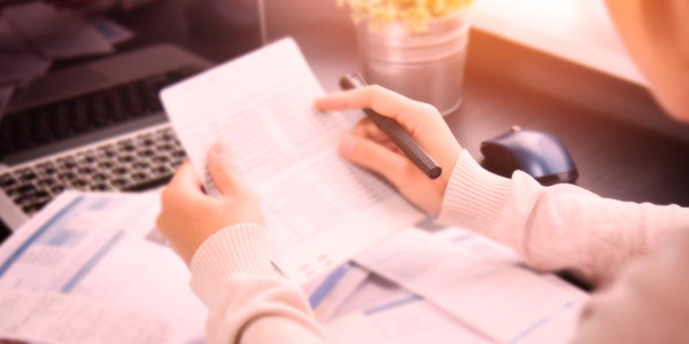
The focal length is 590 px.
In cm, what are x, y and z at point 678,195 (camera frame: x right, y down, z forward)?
(32, 2, 57)

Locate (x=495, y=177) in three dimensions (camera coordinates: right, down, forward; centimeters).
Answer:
(14, 0, 53)

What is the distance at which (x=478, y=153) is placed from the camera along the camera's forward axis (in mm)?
547

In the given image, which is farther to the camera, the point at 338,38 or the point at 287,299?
the point at 338,38

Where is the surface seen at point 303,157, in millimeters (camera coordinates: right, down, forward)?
(-47, -17, 681)

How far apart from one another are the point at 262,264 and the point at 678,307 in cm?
34

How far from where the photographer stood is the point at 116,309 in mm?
663

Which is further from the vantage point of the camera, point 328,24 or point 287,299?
point 328,24

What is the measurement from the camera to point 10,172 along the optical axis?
32.2 inches

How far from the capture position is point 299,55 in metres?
0.71

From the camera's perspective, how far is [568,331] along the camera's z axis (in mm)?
587

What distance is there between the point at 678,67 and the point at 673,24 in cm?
2

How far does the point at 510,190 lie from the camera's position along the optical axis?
54 cm

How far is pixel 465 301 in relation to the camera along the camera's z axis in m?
0.64

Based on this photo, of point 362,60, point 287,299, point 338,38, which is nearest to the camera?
point 287,299

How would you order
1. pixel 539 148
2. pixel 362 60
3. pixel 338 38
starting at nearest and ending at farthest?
pixel 539 148 < pixel 362 60 < pixel 338 38

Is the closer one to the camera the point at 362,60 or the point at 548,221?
the point at 548,221

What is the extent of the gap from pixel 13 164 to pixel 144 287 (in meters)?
0.34

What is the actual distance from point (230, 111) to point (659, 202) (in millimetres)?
451

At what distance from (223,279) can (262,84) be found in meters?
0.26

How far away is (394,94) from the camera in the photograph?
54cm

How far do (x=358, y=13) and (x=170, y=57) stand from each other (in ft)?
1.30

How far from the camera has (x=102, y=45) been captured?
0.89 meters
